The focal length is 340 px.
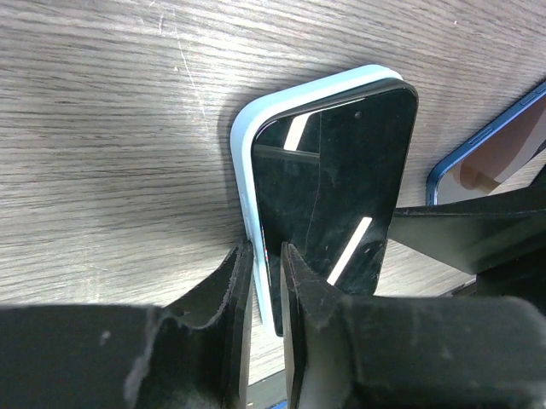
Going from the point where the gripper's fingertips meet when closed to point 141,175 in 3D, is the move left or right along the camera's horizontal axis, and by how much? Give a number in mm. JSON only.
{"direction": "left", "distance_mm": 40}

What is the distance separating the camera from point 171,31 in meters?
0.089

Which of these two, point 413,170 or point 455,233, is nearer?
point 455,233

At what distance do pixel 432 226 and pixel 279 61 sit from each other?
12.2 cm

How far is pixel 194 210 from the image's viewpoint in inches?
5.01

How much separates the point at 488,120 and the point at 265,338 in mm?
202

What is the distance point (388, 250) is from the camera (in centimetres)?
24.3

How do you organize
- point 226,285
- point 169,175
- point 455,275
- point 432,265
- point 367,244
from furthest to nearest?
point 455,275, point 432,265, point 367,244, point 169,175, point 226,285

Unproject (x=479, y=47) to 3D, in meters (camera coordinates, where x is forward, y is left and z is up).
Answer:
(0.166, -0.103, 0.080)

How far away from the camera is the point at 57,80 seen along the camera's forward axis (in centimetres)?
8.2

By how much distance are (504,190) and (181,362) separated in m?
0.353

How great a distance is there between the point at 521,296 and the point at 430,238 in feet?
0.165

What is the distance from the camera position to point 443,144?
20.0cm

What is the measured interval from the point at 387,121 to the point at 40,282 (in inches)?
5.34

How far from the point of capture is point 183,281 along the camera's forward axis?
14.6 cm

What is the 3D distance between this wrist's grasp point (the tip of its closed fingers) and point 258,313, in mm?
63

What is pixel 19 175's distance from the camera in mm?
89

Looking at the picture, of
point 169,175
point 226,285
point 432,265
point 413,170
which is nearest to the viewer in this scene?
point 226,285

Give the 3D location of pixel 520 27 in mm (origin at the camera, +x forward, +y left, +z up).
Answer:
(176, -131, 95)

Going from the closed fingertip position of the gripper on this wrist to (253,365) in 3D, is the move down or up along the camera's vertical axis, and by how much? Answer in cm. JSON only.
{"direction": "down", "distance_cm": 9.2}

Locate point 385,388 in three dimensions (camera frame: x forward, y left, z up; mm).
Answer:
(30, -10, -16)

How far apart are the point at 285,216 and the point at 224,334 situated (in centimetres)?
8.7

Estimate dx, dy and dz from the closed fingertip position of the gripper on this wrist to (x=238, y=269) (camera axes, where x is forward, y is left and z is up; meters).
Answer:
(-0.044, 0.008, -0.002)

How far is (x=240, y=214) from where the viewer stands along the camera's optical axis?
14.1cm

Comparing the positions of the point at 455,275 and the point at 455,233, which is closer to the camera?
the point at 455,233

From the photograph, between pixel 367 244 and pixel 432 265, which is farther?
pixel 432 265

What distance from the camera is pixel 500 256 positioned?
0.590 feet
